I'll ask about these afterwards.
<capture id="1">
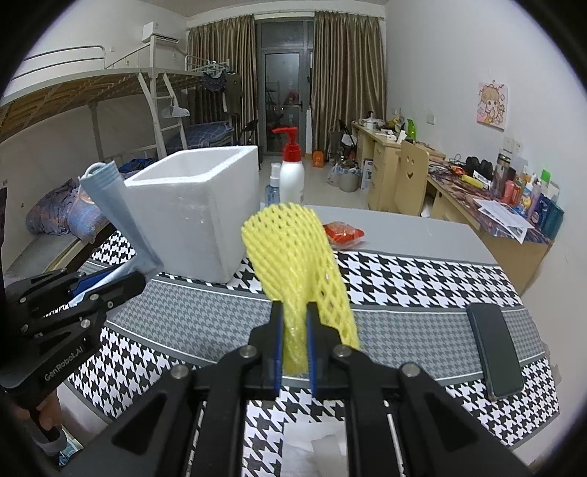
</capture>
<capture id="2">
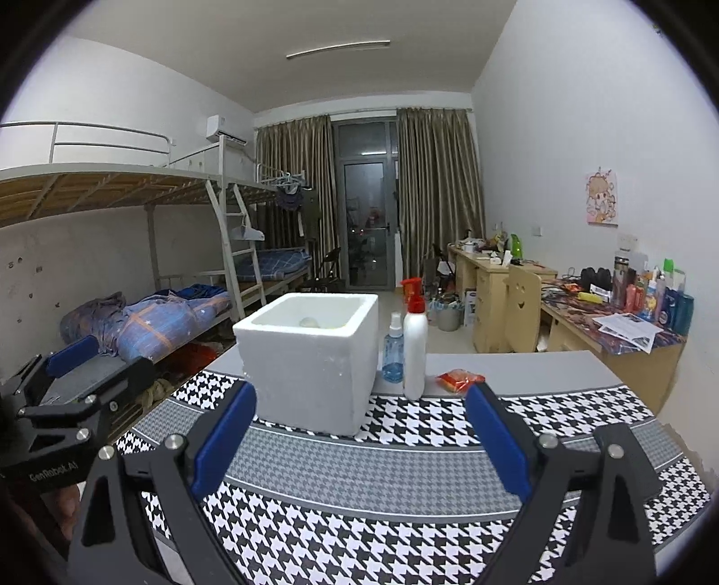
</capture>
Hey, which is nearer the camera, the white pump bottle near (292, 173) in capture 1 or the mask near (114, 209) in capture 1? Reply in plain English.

It's the mask.

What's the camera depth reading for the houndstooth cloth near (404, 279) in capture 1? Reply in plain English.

I'd say 32.4 cm.

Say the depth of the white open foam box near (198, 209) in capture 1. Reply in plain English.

That's 23.9 cm.

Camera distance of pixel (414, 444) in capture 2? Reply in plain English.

33.4 cm.

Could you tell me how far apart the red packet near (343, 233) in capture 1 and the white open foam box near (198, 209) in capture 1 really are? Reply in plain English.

About 24.0 cm apart.

